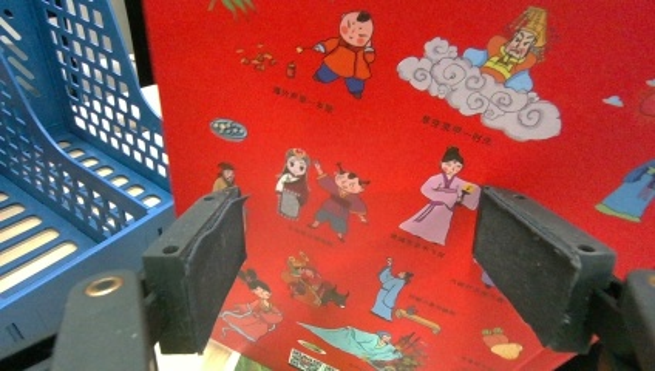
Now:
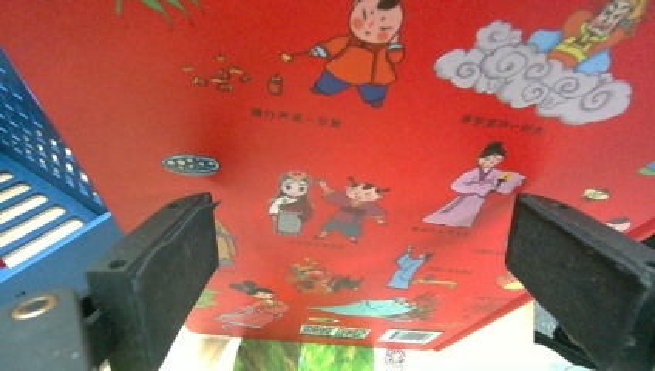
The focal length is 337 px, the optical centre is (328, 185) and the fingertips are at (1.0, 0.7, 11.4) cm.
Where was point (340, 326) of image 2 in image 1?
[327, 364]
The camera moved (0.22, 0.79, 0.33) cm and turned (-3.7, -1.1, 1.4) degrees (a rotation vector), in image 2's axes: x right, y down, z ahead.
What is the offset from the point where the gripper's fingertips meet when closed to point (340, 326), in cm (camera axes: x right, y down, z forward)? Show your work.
Same point in image 1: (327, 364)
Lens distortion: small
With the camera's turn undone = (327, 364) rotated by (3.7, 1.1, -1.4) degrees = (337, 337)
Parallax in y = 337 - 326 = 11 px
Pixels from centre = 337 - 185 = 152 px
Depth = (focal length * move down - pixels from centre * move ahead) / parallax = (337 * 0.79 - 152 * 0.33) / 11 = (266.23 - 50.16) / 11 = 216.07 / 11 = 19.6 cm
Right of the camera = (x - centre x) * depth / focal length = (340 - 328) * 19.6 / 337 = 0.7 cm
Down from the camera = (y - centre y) * depth / focal length = (326 - 185) * 19.6 / 337 = 8.2 cm
From the fingertips = (right, down, depth) - fingertips = (0.7, 8.2, 19.6) - (1.0, 0.7, 11.4) = (-0.3, 7.5, 8.2) cm
Between the fingers? no
